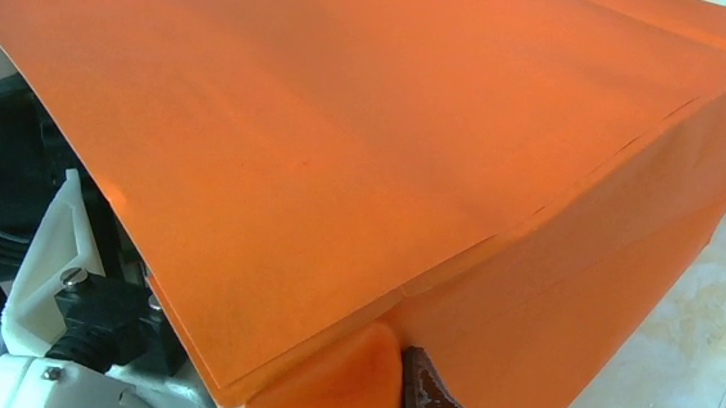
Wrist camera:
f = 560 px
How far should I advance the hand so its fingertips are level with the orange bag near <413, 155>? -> 3.6 cm
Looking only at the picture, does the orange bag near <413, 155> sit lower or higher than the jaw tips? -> higher
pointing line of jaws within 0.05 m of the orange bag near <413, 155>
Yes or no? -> yes
